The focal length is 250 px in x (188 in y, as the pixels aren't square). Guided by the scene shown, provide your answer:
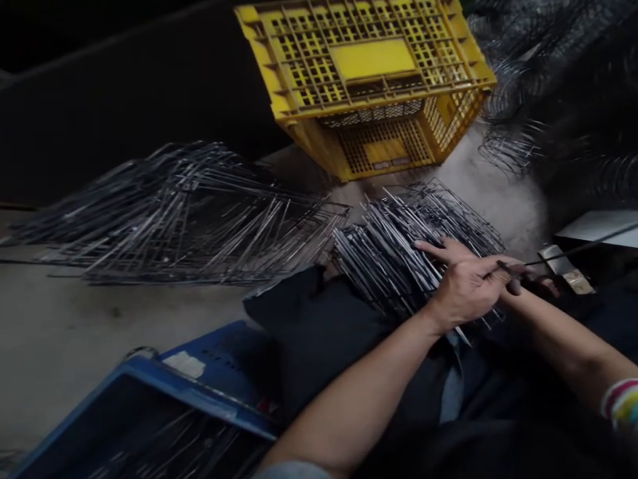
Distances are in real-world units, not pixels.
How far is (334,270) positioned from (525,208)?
699mm

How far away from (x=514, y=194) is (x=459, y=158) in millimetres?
255

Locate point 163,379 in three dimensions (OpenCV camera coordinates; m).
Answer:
(-0.258, 0.333, 0.651)

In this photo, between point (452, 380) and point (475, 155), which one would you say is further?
point (475, 155)

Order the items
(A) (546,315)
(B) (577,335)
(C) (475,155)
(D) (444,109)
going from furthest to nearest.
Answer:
(C) (475,155), (D) (444,109), (A) (546,315), (B) (577,335)

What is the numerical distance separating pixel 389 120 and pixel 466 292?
0.795m

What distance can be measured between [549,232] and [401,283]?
644mm

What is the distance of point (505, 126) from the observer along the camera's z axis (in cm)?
62.6

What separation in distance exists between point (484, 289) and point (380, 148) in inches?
27.88

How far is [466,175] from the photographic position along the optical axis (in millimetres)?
722

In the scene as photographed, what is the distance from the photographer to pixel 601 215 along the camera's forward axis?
0.511 metres

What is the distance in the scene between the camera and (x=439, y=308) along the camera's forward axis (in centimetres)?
24.1

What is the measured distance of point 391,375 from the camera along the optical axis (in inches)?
10.50

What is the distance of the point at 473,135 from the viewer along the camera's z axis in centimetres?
68.4

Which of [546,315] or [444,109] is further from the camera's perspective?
[444,109]

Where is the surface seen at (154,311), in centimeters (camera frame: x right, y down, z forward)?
(-44.9, 27.5, 104.6)

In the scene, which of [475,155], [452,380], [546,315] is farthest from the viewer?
[475,155]

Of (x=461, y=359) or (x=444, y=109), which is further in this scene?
(x=444, y=109)

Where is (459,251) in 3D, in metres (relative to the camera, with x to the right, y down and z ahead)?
(0.237, 0.033, 0.401)

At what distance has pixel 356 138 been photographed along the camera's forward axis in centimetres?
79.3

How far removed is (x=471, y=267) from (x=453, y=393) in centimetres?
29.9

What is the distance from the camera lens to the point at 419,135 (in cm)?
72.8

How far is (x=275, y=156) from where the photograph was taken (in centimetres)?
84.7
